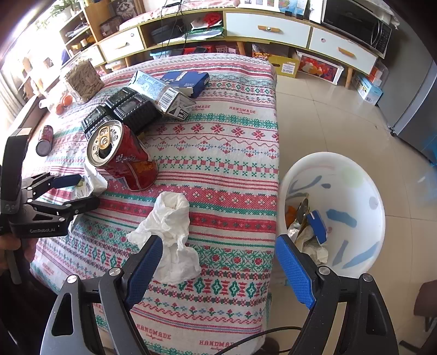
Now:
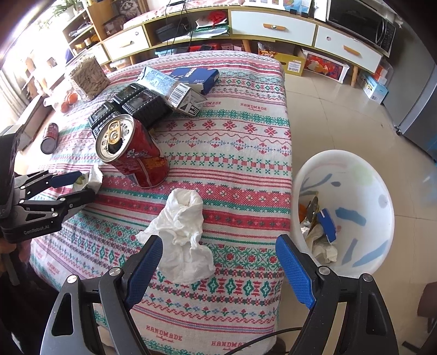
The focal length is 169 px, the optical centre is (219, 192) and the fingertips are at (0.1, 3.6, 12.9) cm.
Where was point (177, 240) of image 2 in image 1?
[164, 242]
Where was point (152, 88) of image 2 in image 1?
[143, 93]
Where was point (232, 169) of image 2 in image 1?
[218, 172]
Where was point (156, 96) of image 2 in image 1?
[146, 101]
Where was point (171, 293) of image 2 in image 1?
[159, 293]
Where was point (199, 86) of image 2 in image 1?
[189, 90]
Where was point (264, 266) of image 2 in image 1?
[250, 268]
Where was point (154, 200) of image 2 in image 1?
[143, 203]
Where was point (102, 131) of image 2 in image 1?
[93, 136]
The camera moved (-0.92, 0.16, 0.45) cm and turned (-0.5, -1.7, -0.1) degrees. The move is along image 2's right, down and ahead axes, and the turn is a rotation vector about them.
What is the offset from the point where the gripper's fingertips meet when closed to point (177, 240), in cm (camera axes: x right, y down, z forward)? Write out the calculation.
In image 1: (164, 242)
Lens distortion: small
Without the rotation = (164, 242) rotated by (0.5, 1.7, 0.1) degrees = (170, 240)
Parallax in x = 170 - 177 = -7 px, too small to triangulate
Depth by eye: about 14.1 cm
Right of the camera: about -3.7 cm
Down from the camera: about 4.3 cm
Offset = (right, down, depth) - fingertips = (-3.7, 4.3, 14.1) - (0.1, 3.6, 12.9) = (-3.8, 0.7, 1.2) cm
Would closing now pinch that exact spot? maybe
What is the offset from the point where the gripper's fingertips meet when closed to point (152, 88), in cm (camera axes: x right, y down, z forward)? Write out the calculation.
In image 1: (143, 93)
Lens distortion: too large to triangulate
Depth by eye: about 19.3 cm
Right of the camera: about -9.5 cm
Down from the camera: about -14.7 cm
Offset = (right, down, depth) - fingertips = (-9.5, -14.7, 19.3) - (0.1, 3.6, 12.9) = (-9.6, -18.3, 6.4) cm
Would closing now pinch that exact spot? no
